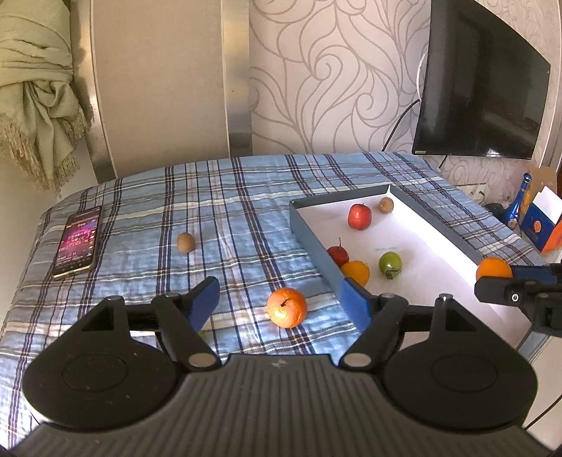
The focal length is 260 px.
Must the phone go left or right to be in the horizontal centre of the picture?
right
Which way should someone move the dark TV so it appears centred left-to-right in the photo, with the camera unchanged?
left
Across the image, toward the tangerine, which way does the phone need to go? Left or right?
right
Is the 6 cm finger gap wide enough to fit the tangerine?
yes
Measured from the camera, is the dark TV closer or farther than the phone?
farther
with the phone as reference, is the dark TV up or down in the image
up
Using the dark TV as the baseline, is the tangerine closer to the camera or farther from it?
closer
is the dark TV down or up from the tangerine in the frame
up
